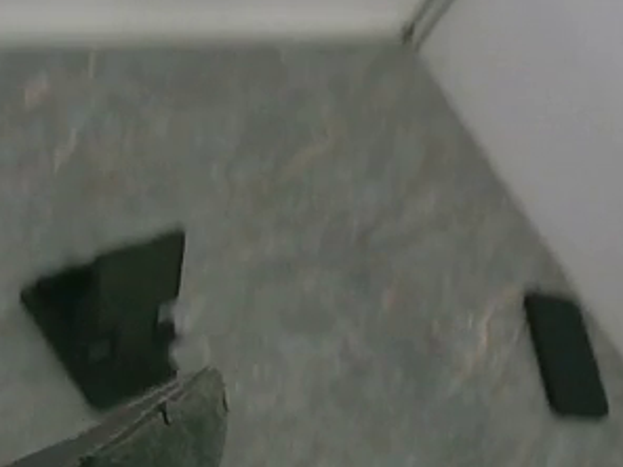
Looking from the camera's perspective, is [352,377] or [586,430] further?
[586,430]

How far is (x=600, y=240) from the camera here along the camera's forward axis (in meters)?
0.954

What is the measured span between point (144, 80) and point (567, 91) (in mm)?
476

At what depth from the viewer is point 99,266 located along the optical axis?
1.811ft

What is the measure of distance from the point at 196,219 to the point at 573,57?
1.593ft

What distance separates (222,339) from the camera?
0.698 m

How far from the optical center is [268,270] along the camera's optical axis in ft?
2.494

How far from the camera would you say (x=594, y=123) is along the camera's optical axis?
93.6cm

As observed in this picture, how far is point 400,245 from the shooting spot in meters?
0.853

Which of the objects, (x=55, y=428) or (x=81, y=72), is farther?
(x=81, y=72)

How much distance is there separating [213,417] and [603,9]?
0.879 metres

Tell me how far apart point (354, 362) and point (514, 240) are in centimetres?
30.1

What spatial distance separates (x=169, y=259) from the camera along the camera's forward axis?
594mm

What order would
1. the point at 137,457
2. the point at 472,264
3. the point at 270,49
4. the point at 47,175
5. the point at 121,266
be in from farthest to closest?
the point at 270,49
the point at 472,264
the point at 47,175
the point at 121,266
the point at 137,457

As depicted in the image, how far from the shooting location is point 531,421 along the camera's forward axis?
78.8cm

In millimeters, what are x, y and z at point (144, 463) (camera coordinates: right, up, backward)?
(-23, -32, -118)

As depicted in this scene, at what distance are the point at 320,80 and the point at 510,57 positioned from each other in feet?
0.811

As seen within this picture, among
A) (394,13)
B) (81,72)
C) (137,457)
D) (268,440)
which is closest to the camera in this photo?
(137,457)

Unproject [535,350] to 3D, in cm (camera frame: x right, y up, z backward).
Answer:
(23.7, -12.4, -84.9)

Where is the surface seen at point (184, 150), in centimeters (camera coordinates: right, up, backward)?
(-11.4, 7.6, -80.2)

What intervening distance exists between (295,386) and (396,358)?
11.2cm

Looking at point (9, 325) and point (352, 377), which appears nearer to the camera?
point (9, 325)

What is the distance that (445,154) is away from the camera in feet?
3.204
